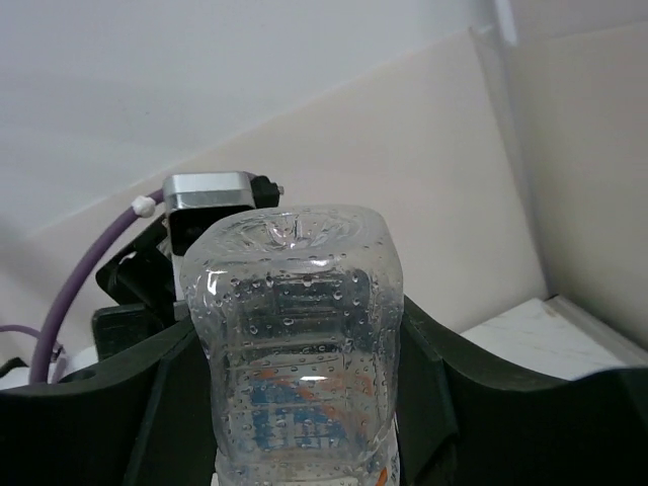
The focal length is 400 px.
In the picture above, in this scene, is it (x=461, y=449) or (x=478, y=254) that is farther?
(x=478, y=254)

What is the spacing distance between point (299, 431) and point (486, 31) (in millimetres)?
757

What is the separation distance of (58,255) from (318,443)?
0.733 metres

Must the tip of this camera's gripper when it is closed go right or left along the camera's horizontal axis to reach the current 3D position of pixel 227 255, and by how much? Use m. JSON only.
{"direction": "left", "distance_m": 0.022}

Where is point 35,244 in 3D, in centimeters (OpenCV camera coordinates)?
(-49.1, -0.3, 66.9)

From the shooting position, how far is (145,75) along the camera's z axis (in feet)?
2.023

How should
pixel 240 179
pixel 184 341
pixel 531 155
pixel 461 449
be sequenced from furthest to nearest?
pixel 531 155, pixel 240 179, pixel 184 341, pixel 461 449

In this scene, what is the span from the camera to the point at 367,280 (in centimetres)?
10.4

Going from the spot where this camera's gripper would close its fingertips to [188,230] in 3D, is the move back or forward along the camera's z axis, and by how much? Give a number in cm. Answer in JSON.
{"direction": "forward", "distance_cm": 5.2}

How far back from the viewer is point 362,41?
0.651 meters

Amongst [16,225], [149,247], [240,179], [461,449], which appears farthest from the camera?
[16,225]

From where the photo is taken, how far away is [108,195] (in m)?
0.665

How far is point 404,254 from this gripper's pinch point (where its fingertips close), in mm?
650

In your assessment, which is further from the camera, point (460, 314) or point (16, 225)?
point (460, 314)

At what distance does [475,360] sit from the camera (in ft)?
0.262

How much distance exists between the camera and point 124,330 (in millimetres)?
183

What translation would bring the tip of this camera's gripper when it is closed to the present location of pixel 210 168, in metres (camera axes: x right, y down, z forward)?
(-0.191, -0.150, 0.527)

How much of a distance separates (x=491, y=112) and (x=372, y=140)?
0.227m

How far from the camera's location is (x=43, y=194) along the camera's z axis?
64.7 centimetres

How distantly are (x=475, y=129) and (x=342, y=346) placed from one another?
2.345 feet

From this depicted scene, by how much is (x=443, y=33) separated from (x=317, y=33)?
0.706 feet

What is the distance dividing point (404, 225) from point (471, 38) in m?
0.339

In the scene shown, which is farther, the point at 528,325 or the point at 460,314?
the point at 460,314

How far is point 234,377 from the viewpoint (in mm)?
107

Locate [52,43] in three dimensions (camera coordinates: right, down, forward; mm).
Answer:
(-405, -300, 585)

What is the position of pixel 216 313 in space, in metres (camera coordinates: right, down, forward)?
(-0.029, 0.018, 0.104)

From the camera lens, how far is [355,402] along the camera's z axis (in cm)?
11.1
